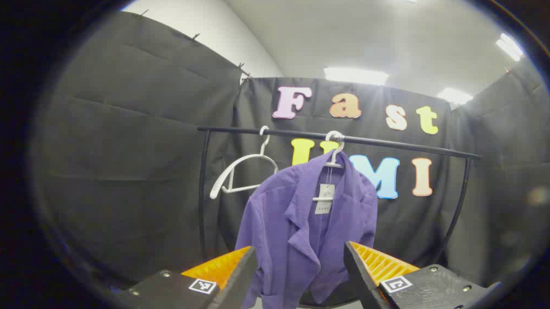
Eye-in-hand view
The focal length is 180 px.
* **range the black metal rail at (382, 143) to point (244, 216):** 0.4 metres.
* **the black metal rail at (382, 143) z-depth:** 0.4 metres.
* **point (191, 170) camera range:** 1.0 metres.
* **farther of point (388, 43) and point (355, 148):** Point (388, 43).
* **camera range to point (334, 73):** 2.9 metres.
* **point (355, 148) to point (363, 67) dist:** 2.4 metres.
* **point (244, 216) z-depth:** 0.4 metres.
